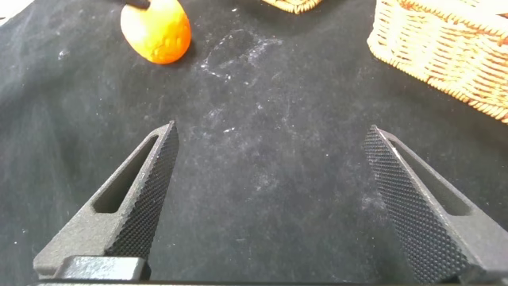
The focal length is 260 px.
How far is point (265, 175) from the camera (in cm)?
21.5
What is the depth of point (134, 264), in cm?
7.1
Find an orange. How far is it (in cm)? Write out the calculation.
Pixel: (155, 27)
Edge pixels: (122, 31), (190, 31)
Apparent size = 190 - 122 = 68 px
Real size ≈ 7.4 cm
Depth = focal length * real size / apparent size = 260 * 7.4 / 68 = 28.3 cm
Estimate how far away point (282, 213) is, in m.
0.197
